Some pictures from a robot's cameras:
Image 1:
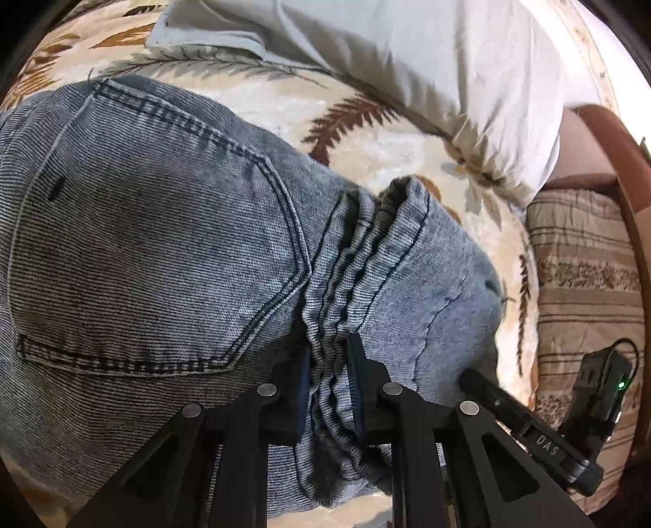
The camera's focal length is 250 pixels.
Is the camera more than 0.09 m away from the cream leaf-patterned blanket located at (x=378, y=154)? Yes.
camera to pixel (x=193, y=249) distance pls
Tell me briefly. The camera is 0.10 m from pixel (x=193, y=249).
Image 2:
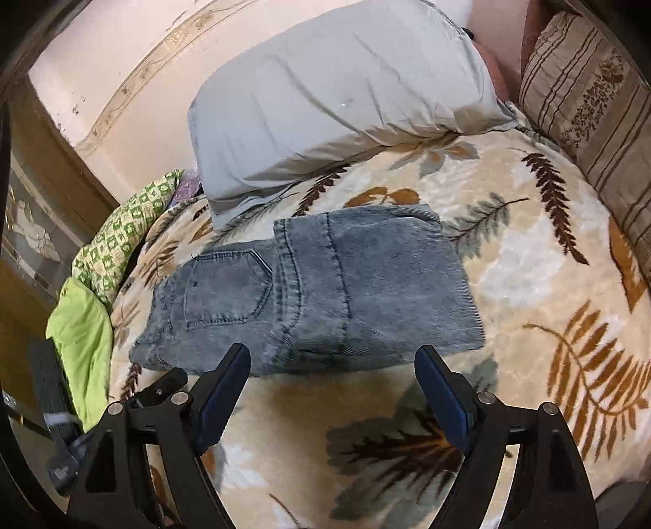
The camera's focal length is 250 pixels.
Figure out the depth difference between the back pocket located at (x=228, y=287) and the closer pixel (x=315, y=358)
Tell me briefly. About 0.10 m.
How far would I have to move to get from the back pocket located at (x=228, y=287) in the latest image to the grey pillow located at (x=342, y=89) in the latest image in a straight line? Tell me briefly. The distance is about 0.37 m.
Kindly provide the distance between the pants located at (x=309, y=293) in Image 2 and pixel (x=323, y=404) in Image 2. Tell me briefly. Just about 0.12 m.
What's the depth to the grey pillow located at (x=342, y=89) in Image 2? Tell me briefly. About 0.34 m.
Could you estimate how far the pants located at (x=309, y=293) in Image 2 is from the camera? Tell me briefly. Close to 0.28 m.
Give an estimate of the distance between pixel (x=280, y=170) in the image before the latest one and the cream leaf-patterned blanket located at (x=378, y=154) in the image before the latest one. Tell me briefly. Close to 0.10 m.
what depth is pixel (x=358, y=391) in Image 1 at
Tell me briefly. 0.08 m, roughly.
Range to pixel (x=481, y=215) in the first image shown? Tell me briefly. The depth is 0.27 m.
